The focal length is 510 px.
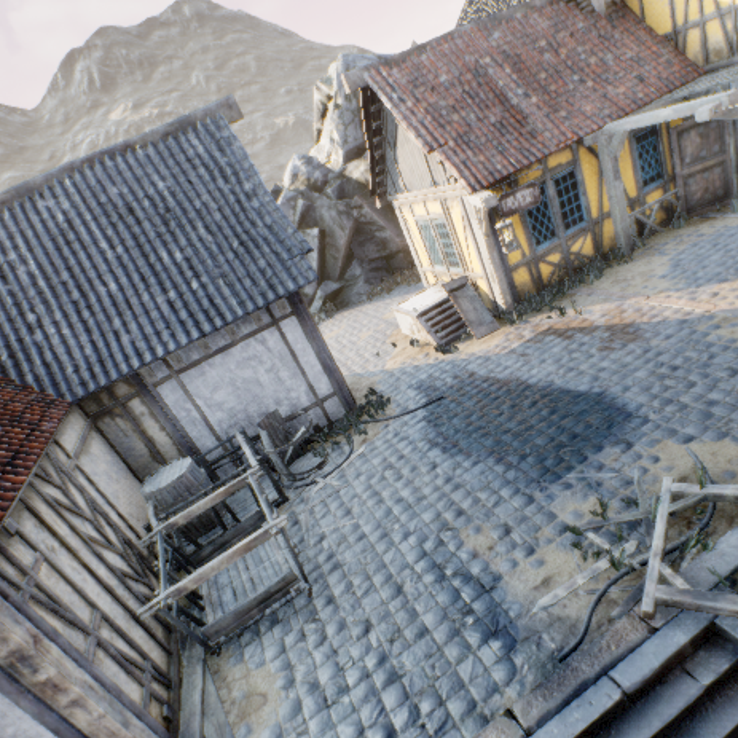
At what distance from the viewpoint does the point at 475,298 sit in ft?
39.8

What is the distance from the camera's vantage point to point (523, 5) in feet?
40.5

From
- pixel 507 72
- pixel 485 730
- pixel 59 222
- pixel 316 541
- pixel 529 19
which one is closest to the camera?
pixel 485 730

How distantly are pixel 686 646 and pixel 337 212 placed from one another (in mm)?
17249

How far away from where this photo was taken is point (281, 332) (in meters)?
9.73

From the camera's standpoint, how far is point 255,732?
5034mm

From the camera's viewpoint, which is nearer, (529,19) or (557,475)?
(557,475)

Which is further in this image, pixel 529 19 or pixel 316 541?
pixel 529 19

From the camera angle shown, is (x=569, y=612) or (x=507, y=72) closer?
(x=569, y=612)

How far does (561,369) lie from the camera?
345 inches

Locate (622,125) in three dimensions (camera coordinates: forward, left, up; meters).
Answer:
(10.56, -5.27, 5.00)

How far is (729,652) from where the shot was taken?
12.7 feet

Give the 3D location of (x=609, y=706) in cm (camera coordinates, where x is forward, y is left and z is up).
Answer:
(378, -196, -274)

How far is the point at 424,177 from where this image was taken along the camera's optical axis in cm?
1214

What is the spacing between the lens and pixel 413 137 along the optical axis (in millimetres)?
10833

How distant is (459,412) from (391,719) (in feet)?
17.3

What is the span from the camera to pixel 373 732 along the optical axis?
14.7ft

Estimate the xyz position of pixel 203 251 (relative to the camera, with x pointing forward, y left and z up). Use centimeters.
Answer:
(900, 273, 193)

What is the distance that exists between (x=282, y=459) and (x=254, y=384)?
1.51 meters

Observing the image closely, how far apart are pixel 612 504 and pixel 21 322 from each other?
29.6ft

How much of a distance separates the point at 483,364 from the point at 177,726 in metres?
7.61

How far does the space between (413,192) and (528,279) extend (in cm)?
365

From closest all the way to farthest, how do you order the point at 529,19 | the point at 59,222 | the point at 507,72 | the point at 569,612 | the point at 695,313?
the point at 569,612, the point at 695,313, the point at 59,222, the point at 507,72, the point at 529,19
